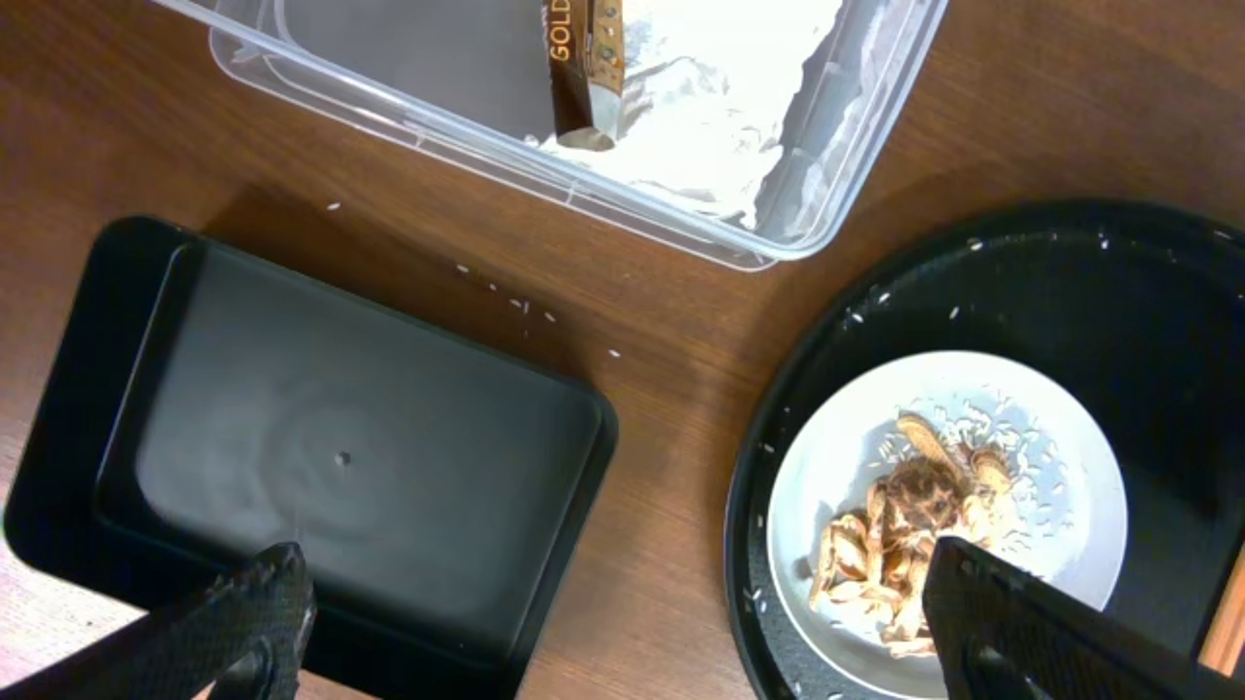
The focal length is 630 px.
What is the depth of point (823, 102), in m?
0.333
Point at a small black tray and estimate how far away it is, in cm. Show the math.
Position in the image: (265, 415)
Endpoints: (51, 377), (562, 569)
Size in pixels = sqrt((562 - 51)^2 + (569 - 377)^2) = 546 px
Actual size ≈ 27.7 cm
Distance from the camera = focal length * actual size / size in pixels = 630 * 27.7 / 546 = 32.0 cm
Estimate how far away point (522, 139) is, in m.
0.338
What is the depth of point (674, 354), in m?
0.347
